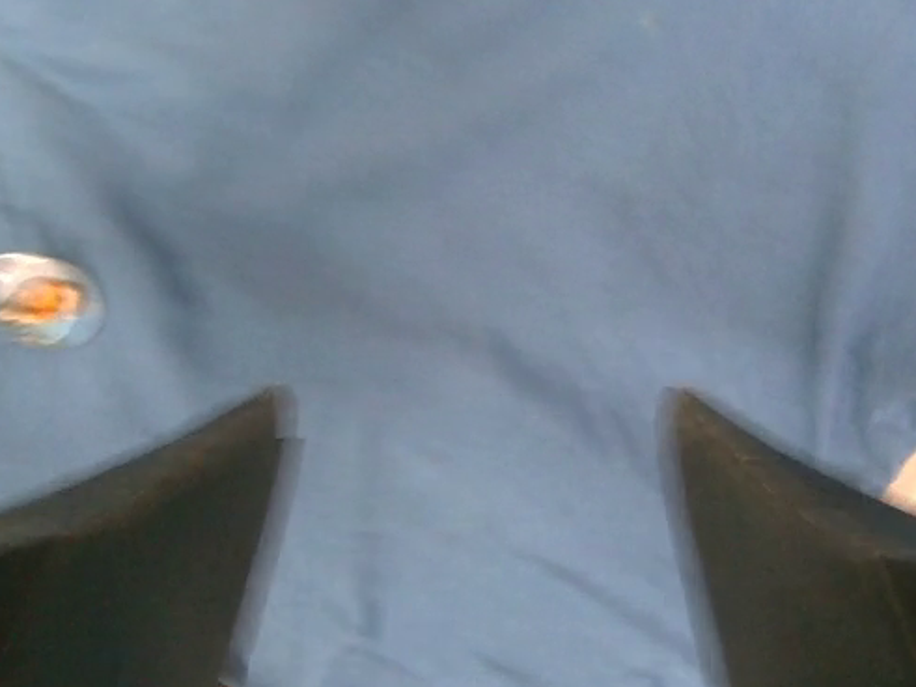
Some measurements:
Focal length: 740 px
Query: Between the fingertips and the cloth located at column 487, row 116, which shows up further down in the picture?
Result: The fingertips are further down in the picture.
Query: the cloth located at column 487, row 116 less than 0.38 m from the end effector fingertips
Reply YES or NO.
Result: YES
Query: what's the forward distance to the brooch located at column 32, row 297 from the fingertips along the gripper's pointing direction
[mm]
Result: Around 137 mm forward.
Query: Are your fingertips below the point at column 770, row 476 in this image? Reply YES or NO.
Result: NO.
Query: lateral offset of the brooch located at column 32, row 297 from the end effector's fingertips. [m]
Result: 0.211 m left, more or less.
